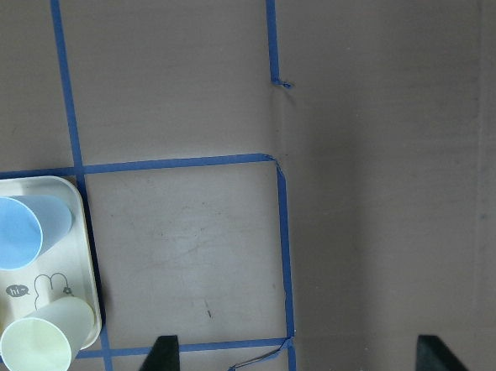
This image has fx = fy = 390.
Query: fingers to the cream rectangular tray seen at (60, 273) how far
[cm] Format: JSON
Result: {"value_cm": 42.5}
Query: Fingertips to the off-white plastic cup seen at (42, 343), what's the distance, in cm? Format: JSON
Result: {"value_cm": 44.0}
